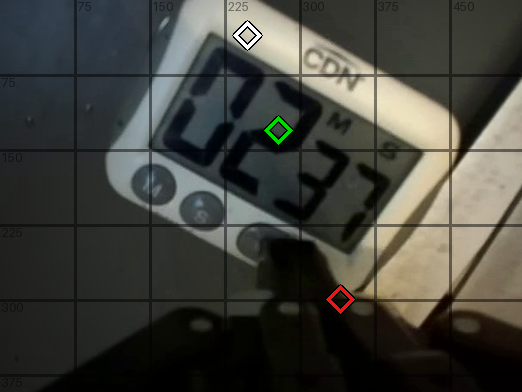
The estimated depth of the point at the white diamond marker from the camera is 156mm.
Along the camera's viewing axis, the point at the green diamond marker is 165mm out.
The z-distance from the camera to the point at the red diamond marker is 135mm.
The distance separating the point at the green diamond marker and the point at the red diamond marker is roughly 51mm.
